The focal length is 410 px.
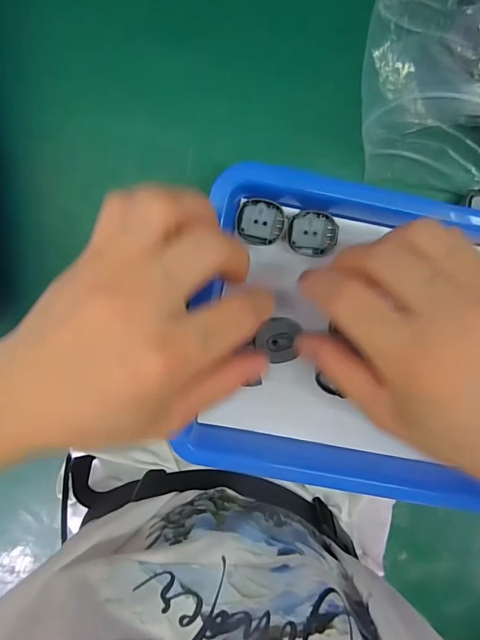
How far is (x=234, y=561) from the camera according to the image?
25.2 centimetres

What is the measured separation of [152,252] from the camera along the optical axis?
0.154 metres

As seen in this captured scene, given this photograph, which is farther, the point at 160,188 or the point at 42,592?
the point at 42,592

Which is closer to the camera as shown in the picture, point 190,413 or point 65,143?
point 190,413

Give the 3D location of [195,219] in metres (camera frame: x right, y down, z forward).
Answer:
(-0.018, -0.040, 0.161)

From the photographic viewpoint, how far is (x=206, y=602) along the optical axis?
0.752 ft

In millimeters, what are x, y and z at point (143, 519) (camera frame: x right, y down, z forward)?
(-66, 135, 279)

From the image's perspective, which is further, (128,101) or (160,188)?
(128,101)

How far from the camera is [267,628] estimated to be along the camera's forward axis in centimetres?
22.5

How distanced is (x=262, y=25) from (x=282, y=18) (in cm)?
1.2

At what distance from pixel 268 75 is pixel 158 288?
6.40 inches

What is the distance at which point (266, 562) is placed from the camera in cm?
26.1

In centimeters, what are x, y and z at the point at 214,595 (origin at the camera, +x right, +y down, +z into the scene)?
(-1.5, 15.6, 23.4)

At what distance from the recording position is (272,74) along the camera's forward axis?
23.8cm

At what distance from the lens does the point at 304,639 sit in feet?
0.723

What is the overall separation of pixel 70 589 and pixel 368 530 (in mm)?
274

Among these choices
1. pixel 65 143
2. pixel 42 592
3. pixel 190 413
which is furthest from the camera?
pixel 65 143

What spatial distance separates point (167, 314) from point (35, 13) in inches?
7.39

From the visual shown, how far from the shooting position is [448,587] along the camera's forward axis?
111.7 centimetres

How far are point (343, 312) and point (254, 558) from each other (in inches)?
7.15

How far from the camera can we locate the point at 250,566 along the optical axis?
0.256 m

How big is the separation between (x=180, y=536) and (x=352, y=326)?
0.594 feet

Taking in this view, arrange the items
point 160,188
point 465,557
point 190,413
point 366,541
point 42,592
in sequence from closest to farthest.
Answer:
point 160,188
point 190,413
point 42,592
point 366,541
point 465,557
